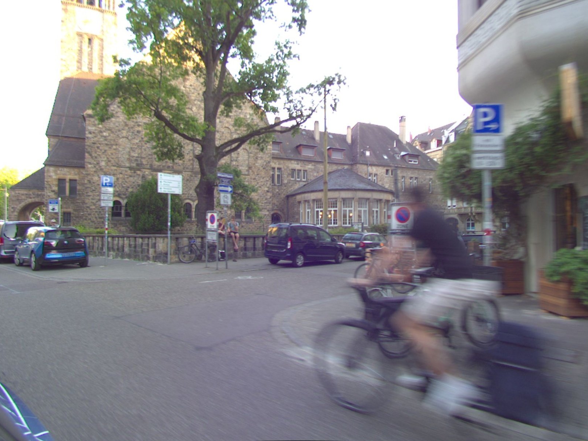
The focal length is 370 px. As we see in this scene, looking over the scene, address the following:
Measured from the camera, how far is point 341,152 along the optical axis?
43.6m

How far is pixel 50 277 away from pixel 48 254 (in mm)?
1673

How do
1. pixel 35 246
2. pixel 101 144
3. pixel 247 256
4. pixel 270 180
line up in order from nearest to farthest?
pixel 35 246 → pixel 247 256 → pixel 101 144 → pixel 270 180

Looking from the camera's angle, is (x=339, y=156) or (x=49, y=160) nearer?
(x=49, y=160)

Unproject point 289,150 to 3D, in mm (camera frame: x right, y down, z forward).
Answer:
(-539, -7655, 41576)

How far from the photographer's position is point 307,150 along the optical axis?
4188 centimetres

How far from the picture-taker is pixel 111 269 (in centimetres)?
1341

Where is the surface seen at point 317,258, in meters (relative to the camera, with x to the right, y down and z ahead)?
(1.04, 1.63, 16.01)

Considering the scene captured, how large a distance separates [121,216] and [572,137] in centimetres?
3226

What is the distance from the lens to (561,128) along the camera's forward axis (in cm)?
585

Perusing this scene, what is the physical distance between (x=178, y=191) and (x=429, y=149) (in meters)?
61.4

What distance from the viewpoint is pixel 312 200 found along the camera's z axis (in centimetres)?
3505

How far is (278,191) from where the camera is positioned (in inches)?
1564

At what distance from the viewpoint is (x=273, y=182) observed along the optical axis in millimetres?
39804

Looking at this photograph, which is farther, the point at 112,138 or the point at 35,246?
the point at 112,138

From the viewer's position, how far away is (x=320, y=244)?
16156mm

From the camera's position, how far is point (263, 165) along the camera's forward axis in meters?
36.6

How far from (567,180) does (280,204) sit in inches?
1325

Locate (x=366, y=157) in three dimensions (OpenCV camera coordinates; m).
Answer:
(8.74, -7.35, 43.83)

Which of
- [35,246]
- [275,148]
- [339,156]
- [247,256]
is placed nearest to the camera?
[35,246]

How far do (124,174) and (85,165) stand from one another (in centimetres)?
298

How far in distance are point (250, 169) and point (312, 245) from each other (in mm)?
21681
